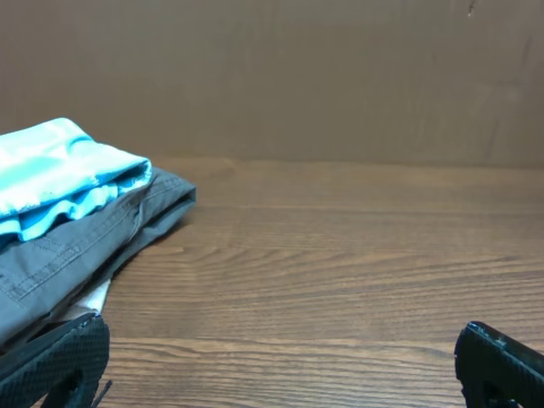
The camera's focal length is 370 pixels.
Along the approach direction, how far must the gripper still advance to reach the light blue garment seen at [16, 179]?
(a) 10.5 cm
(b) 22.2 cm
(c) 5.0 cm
(b)

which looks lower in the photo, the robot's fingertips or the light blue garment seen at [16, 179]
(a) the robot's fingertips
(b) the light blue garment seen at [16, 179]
(a)

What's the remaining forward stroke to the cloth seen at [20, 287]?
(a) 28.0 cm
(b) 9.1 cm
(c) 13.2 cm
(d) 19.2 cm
(c)

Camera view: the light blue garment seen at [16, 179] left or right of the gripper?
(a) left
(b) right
(a)

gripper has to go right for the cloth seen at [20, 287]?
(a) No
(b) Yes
(a)

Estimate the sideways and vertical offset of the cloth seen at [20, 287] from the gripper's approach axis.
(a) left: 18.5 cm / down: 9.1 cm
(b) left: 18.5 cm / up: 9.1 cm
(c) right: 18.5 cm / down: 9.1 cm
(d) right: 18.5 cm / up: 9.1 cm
(a)

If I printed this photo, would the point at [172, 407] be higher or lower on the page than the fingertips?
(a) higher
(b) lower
(b)

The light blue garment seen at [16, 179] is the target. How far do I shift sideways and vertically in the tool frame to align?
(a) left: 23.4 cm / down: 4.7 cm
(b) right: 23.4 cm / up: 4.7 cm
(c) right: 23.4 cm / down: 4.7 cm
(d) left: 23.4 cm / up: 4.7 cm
(a)

